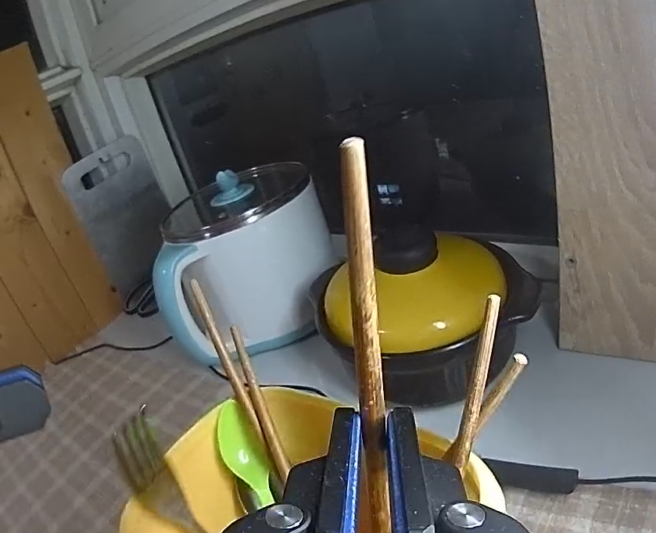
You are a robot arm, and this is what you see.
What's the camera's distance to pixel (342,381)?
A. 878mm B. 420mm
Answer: B
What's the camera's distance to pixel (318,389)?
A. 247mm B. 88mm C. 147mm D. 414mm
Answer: D
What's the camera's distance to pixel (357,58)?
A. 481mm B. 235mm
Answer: A
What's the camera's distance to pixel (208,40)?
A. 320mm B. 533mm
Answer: B
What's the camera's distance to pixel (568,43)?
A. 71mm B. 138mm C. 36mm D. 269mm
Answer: D
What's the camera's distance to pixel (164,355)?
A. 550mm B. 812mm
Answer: A
